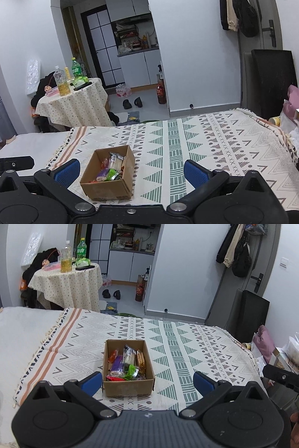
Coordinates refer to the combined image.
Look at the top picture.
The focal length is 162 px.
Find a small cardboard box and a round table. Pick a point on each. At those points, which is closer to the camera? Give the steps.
Small cardboard box: pixel (105, 191), depth ≈ 47.9 cm
Round table: pixel (76, 106), depth ≈ 113.1 cm
Compare the depths: 47.9 < 113.1
Answer: small cardboard box
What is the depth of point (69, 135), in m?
1.01
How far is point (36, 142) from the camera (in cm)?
107.5
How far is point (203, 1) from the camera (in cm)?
118.5
